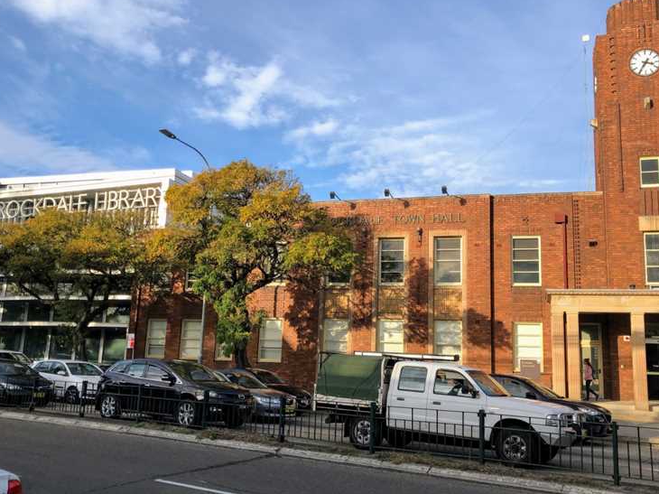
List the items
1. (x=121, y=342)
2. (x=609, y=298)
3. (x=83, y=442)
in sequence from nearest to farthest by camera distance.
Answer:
(x=83, y=442) < (x=609, y=298) < (x=121, y=342)

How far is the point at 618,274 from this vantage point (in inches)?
1013

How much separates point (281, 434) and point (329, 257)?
11822 millimetres

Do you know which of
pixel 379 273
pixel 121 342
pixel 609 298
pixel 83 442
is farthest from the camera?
pixel 121 342

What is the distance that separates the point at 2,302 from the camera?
41.6 metres

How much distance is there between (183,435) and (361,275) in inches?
668

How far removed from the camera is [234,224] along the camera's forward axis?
2464 cm

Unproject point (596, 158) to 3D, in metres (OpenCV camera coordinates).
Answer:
(12.60, -4.17, 29.42)

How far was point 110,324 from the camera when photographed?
36.5m

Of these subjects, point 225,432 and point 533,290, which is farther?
point 533,290

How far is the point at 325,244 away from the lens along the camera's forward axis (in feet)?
78.4

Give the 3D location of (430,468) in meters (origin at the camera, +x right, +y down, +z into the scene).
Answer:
(1.71, 3.75, 10.60)

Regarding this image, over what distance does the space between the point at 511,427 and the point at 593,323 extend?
54.1ft

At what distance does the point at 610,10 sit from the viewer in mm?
28837

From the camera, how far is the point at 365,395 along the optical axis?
13961 millimetres

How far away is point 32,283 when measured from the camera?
32.4 meters

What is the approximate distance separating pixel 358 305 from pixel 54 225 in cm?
1537

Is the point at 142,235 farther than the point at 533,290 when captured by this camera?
Yes

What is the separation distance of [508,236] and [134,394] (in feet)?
58.6

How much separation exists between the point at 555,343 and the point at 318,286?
10.7 meters

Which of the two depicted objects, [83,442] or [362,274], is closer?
[83,442]

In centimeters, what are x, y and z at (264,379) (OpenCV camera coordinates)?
(-228, 469, 2228)

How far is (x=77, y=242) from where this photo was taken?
29365 mm
